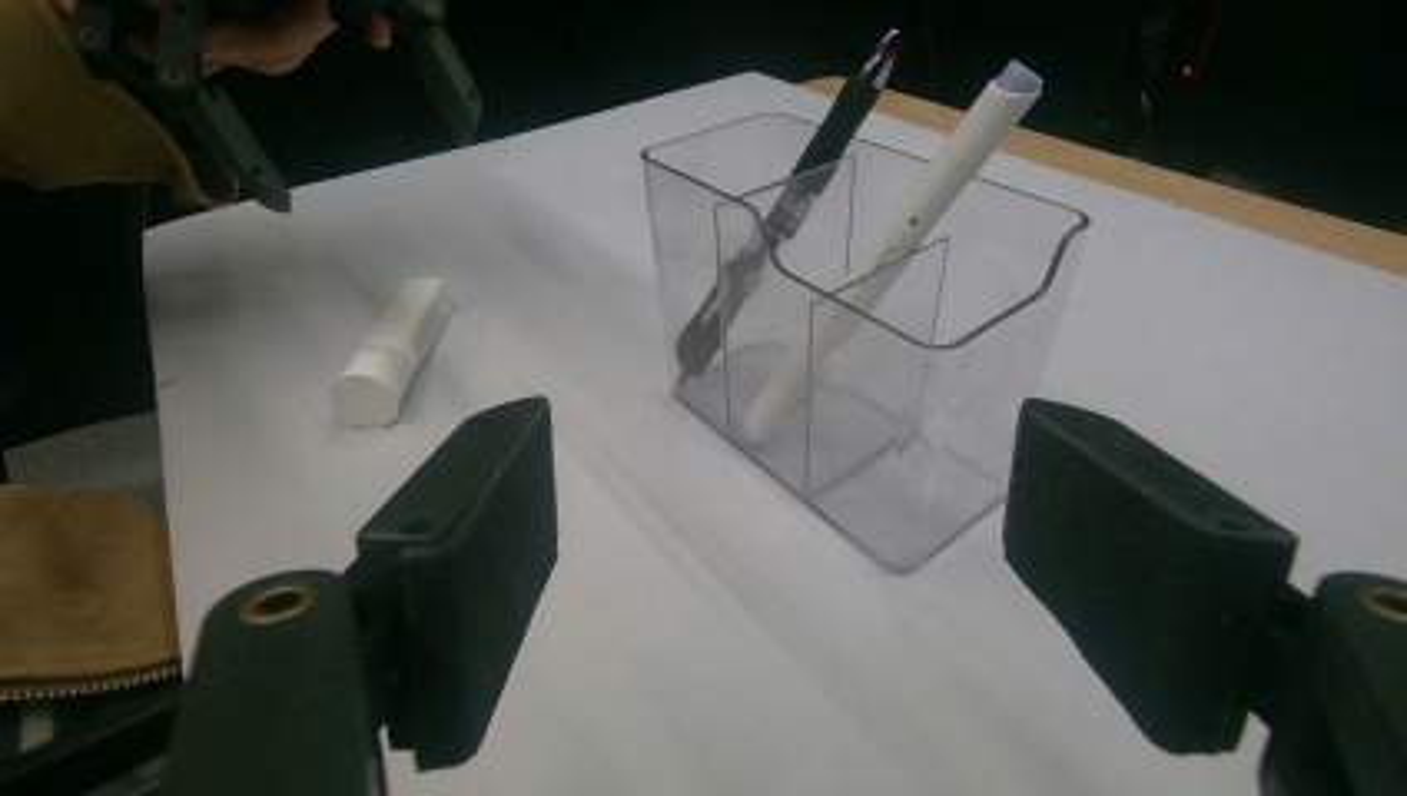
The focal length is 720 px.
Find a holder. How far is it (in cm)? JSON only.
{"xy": [997, 333], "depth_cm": 17.8}
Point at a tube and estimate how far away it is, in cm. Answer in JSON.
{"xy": [396, 353], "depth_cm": 30.3}
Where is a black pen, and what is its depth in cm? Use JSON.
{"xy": [798, 200], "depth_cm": 23.6}
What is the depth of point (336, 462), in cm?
28.1
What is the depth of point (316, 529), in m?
0.253
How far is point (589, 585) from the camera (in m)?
0.228
